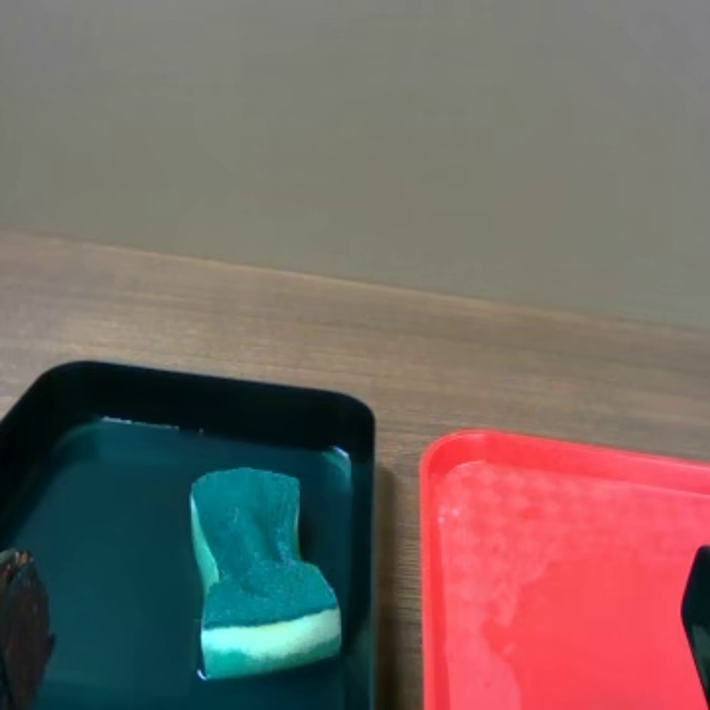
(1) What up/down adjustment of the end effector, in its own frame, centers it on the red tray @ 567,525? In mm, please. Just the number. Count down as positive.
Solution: 172
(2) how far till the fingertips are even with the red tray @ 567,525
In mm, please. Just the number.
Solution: 211
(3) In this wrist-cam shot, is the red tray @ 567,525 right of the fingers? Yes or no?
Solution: yes
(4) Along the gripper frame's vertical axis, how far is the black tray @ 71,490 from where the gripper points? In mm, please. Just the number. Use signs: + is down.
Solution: 136
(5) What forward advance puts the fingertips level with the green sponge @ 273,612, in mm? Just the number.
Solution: 109
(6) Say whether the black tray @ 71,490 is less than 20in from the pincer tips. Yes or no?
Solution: yes
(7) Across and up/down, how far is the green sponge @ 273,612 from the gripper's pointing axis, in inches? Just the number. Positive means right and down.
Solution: -1.4, 5.0
